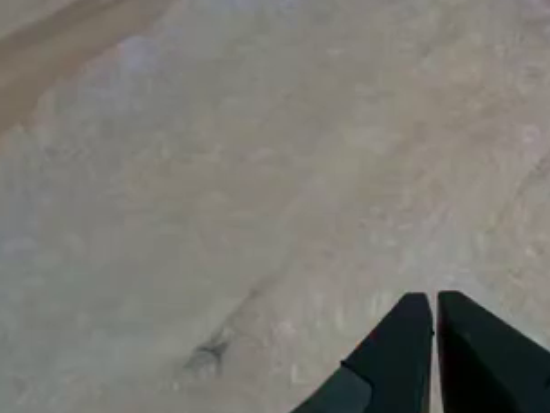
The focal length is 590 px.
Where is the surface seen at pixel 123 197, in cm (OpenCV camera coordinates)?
(-4.5, -0.3, 18.5)

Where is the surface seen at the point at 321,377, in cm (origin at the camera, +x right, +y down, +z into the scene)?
(1.3, 4.7, 15.9)

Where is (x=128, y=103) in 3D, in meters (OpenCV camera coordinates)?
(-0.048, -0.034, 0.204)

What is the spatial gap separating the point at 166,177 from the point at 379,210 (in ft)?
0.223

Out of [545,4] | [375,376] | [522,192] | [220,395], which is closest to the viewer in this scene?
[375,376]

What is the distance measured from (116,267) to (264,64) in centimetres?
9.2

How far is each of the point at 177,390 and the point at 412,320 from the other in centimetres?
8.9

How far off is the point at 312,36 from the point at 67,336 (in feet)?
0.452

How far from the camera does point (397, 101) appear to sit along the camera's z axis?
0.212 metres

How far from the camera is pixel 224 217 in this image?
0.183m

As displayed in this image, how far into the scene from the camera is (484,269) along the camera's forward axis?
0.177 metres

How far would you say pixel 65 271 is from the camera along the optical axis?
0.562 feet

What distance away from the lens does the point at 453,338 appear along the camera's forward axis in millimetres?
79

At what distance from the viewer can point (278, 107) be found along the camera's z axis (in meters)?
0.207

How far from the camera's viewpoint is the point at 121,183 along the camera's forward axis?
188 mm

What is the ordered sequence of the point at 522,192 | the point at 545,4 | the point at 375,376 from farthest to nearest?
the point at 545,4
the point at 522,192
the point at 375,376

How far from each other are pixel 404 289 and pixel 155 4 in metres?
0.144

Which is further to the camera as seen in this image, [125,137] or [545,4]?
[545,4]

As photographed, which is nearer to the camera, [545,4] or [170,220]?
[170,220]

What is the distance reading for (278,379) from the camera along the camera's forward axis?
157 mm

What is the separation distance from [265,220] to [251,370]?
47mm

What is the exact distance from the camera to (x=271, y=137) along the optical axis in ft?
0.657

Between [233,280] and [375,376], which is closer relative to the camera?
[375,376]
